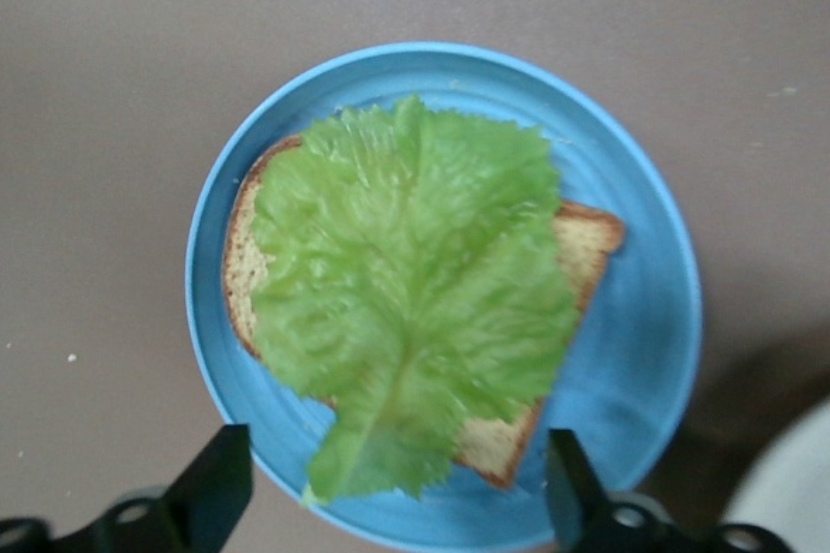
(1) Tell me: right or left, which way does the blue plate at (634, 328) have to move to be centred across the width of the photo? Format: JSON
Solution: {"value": "left"}
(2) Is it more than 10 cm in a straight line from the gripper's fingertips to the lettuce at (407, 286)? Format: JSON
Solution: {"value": false}
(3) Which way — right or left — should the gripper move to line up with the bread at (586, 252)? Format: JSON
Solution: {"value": "right"}
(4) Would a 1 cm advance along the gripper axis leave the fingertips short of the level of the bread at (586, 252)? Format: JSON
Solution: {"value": true}
